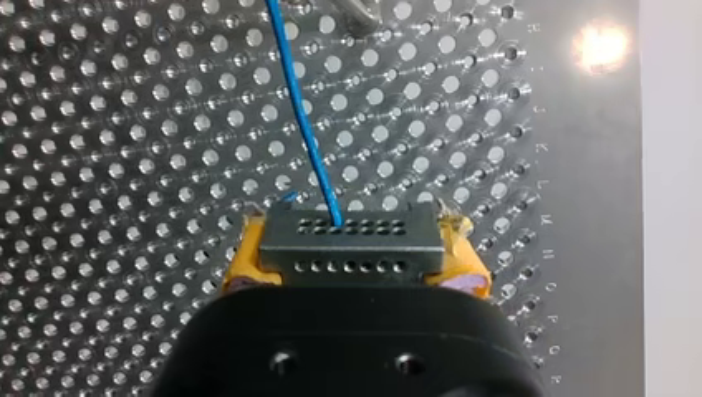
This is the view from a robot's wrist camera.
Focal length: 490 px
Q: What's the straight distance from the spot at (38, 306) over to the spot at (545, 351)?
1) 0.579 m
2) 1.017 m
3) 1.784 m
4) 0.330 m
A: 4
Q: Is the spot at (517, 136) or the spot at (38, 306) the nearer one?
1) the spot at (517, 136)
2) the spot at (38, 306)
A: 1
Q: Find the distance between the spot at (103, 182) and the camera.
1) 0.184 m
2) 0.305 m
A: 2
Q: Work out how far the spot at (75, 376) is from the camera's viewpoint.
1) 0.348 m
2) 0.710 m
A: 1
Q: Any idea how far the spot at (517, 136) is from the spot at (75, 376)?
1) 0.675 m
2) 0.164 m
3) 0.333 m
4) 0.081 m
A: 3
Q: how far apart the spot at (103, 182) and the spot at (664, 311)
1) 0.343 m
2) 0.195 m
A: 1
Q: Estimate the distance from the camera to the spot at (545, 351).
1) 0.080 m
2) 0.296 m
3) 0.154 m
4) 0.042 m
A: 2
